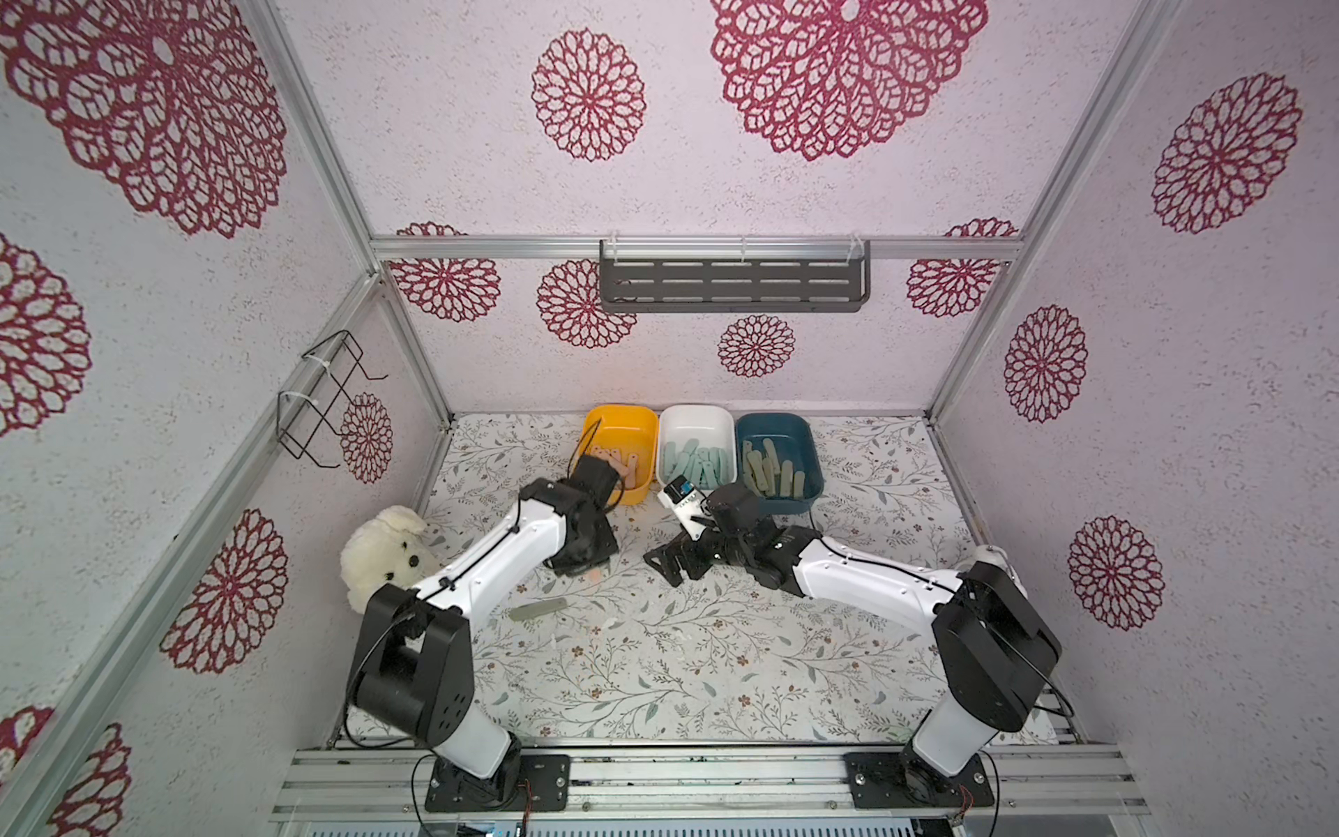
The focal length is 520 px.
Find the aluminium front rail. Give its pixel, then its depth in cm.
(410, 778), 70.9 cm
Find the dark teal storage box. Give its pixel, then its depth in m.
(793, 435), 1.163 m
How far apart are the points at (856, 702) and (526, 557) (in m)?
0.599
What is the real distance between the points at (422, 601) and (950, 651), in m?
0.476
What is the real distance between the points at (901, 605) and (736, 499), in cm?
22.6
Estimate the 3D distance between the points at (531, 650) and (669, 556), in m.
0.323
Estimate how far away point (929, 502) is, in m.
1.080
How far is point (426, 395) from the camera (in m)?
1.196
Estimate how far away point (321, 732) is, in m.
0.848
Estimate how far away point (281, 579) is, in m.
0.760
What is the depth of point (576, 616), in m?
0.921
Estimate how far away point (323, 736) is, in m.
0.844
